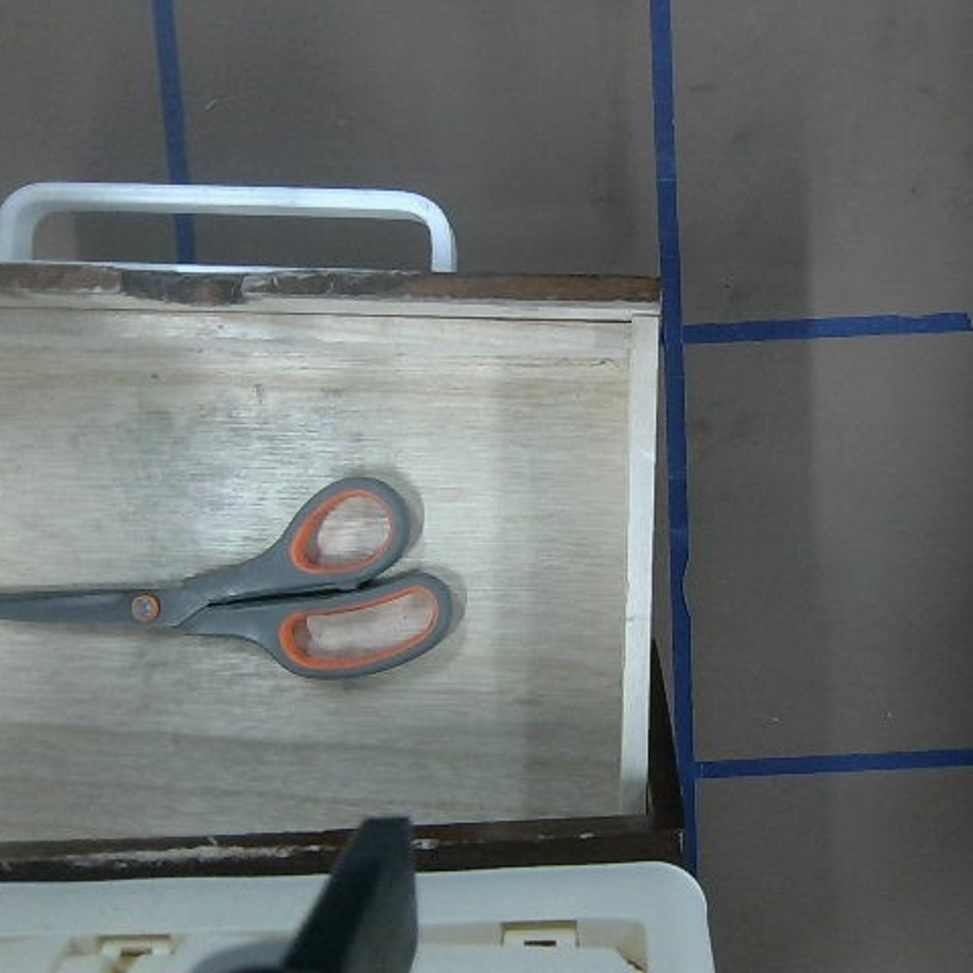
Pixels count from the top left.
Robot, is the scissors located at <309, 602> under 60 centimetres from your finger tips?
yes

